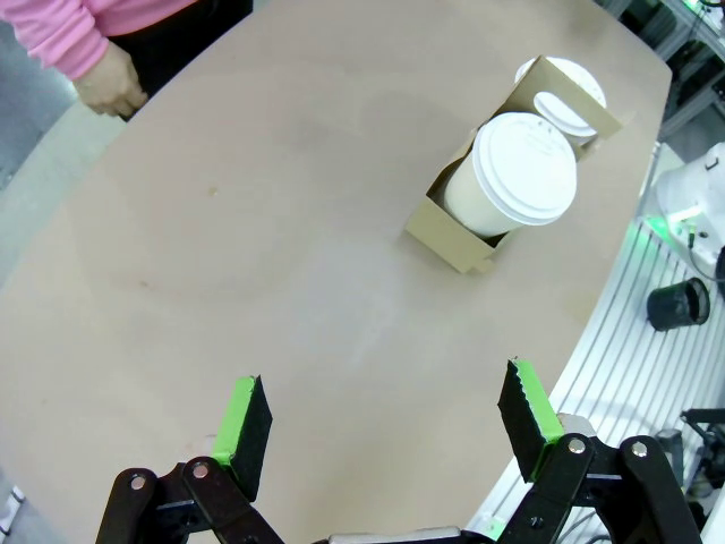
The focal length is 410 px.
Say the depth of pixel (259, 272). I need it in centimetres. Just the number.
42.5
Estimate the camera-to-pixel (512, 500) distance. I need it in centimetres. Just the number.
53.2
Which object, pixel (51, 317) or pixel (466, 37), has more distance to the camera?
pixel (466, 37)
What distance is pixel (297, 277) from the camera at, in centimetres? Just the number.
42.8
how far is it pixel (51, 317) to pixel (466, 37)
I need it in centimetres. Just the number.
67.5
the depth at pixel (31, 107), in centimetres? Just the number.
137.0
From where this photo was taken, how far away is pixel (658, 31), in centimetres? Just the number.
120.3
